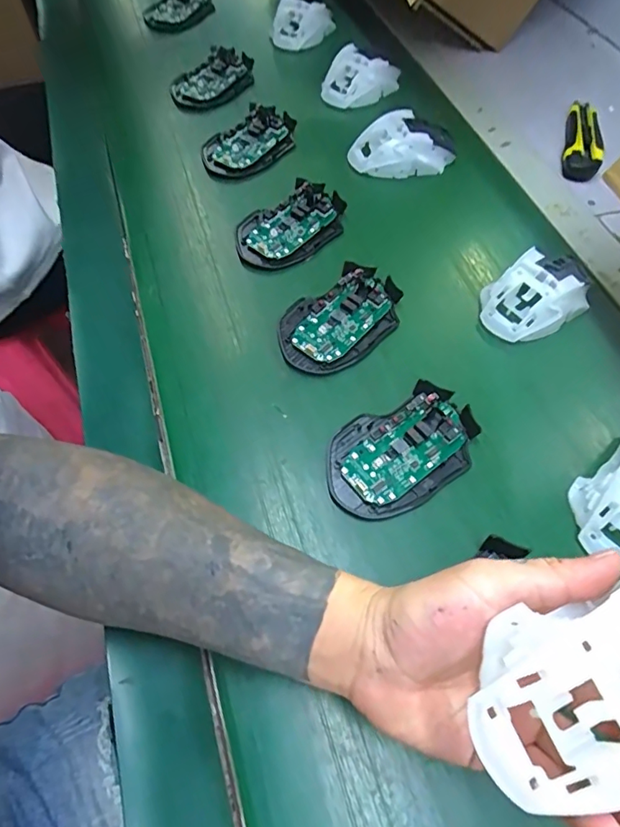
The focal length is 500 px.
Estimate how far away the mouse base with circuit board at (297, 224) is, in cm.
46.3
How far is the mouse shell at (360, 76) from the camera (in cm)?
58.9
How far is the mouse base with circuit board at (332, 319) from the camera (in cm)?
40.8
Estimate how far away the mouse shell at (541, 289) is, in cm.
42.0
